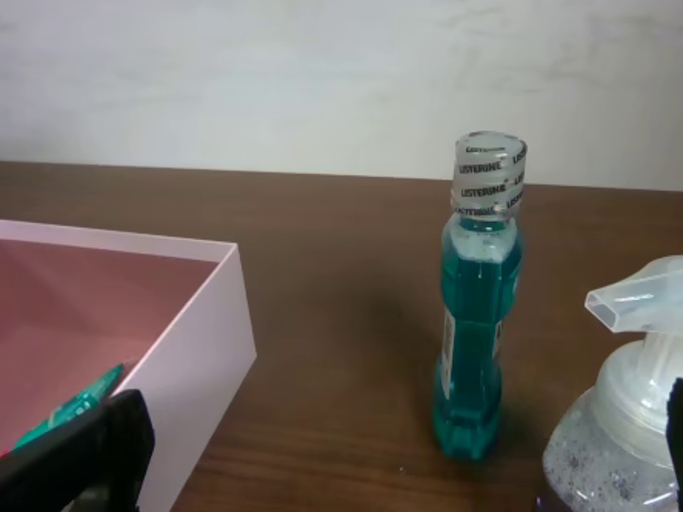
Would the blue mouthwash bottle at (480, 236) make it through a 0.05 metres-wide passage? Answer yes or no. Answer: Yes
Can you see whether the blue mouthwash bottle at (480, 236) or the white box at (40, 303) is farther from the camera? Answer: white box
